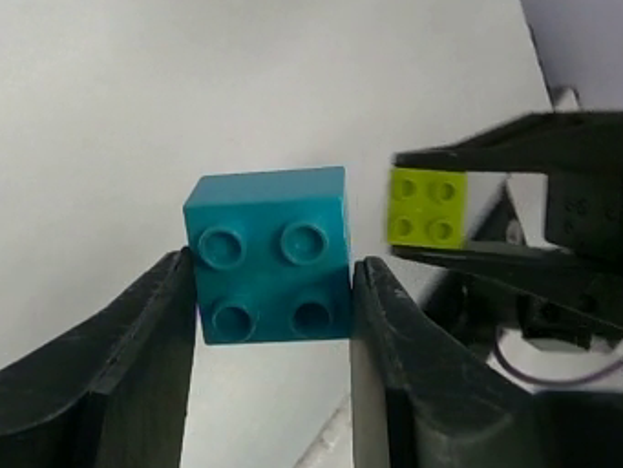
**Tell me how far into the scene the spot at x=108, y=445 sits, measured from the camera. I need it in centimetres. Leave out the unit.**
8.1

**Which of the two, the spot at x=559, y=240 or the spot at x=17, y=415, is further from the camera?**
spot at x=559, y=240

**Estimate the true distance between the spot at x=559, y=240 and the spot at x=72, y=229. I need it in centimetres. Leave out the unit.**
24.5

**What's the depth of the spot at x=72, y=229 in this frame? I need it in centimetres. Leave out the unit.**
37.8

